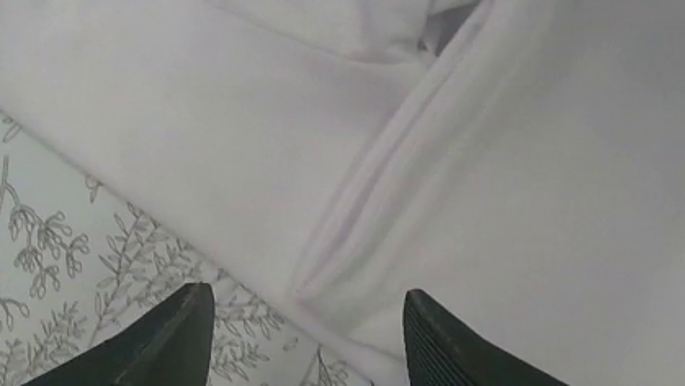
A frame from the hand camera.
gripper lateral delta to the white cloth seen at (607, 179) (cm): right by 9.3
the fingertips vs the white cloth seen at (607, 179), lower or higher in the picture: lower
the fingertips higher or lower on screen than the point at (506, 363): higher
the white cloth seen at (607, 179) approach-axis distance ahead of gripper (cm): 5.5
